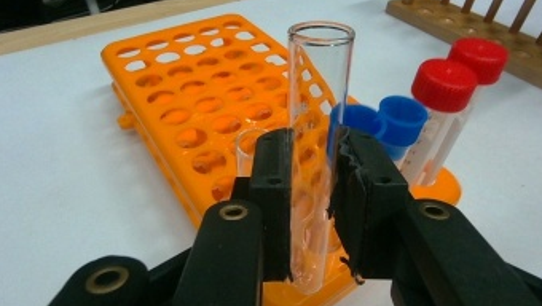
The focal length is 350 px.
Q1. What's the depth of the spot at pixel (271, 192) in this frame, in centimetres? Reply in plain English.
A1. The spot at pixel (271, 192) appears at a camera distance of 7.6 cm.

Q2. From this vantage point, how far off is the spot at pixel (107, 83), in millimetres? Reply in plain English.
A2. The distance from the camera to the spot at pixel (107, 83) is 314 mm.

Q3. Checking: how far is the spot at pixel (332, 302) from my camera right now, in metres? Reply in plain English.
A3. The camera sees the spot at pixel (332, 302) at a depth of 0.148 m.

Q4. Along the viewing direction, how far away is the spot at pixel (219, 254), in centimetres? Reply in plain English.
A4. The spot at pixel (219, 254) appears at a camera distance of 6.1 cm.

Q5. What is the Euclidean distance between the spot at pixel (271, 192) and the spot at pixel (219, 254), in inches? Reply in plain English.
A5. Measured point to point, the spot at pixel (271, 192) and the spot at pixel (219, 254) are 0.8 in apart.

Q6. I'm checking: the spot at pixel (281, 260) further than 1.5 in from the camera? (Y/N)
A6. Y

